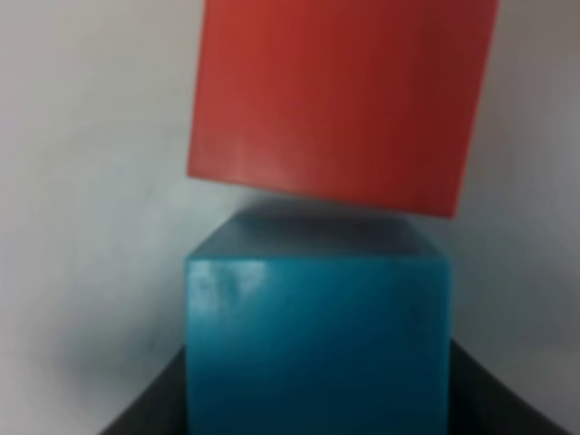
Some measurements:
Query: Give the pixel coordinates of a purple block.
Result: I don't see the purple block anywhere in the frame.
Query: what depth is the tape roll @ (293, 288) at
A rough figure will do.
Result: There isn't a tape roll in this view.
Query: Tell me the distance from the camera to point (62, 202). A rough figure will do.
Result: I'd estimate 5 inches.
